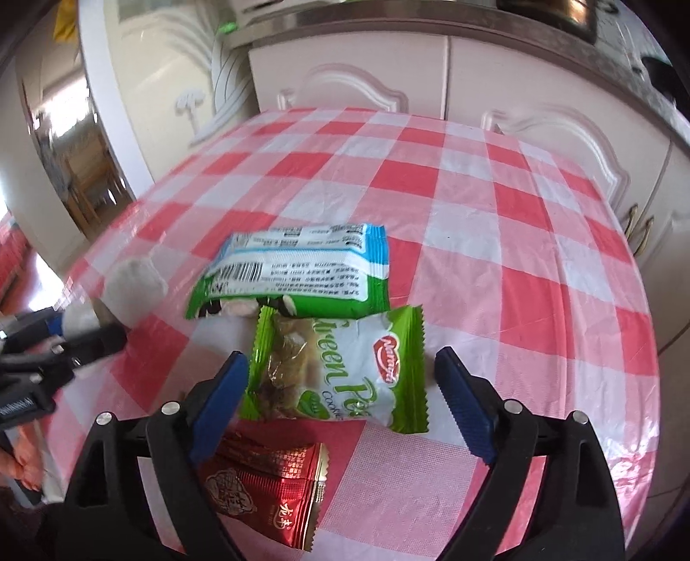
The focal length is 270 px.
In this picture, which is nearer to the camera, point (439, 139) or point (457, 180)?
point (457, 180)

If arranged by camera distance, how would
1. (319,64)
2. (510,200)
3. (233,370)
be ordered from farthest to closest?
(319,64) > (510,200) > (233,370)

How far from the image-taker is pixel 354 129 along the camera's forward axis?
12.09 inches

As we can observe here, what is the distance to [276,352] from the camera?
0.368 ft

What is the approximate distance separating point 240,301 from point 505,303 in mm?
150

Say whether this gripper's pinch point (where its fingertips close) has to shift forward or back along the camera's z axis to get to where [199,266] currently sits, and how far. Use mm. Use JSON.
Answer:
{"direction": "forward", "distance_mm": 47}

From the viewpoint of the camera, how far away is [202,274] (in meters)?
0.17

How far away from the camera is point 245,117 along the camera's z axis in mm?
546

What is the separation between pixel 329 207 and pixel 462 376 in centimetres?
15.6

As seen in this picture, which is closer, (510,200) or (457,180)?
(510,200)

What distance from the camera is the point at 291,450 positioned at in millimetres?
86

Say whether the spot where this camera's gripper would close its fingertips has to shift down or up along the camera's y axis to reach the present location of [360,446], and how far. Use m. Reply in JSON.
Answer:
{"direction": "down", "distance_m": 0.035}

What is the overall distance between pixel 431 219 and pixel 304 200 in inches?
4.08

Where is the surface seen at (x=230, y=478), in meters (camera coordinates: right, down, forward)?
(-0.044, 0.078, 0.076)

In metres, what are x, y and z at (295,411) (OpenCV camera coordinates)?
(-0.018, 0.052, 0.097)

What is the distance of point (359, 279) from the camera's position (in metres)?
0.14

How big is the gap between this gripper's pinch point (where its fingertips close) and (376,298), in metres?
0.03

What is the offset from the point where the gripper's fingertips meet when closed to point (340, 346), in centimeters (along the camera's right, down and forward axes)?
(-0.2, -1.0, -2.4)

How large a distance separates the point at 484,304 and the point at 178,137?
0.62 meters

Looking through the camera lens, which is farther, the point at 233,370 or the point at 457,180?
the point at 457,180

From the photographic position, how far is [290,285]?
0.14 metres

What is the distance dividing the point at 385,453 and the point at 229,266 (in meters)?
0.13

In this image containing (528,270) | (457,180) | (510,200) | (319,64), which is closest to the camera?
(528,270)

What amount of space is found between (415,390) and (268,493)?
7.2 cm

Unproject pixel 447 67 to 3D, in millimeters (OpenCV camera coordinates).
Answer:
(159, -320, 273)

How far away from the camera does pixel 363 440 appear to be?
0.10m

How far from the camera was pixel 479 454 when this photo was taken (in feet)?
0.20
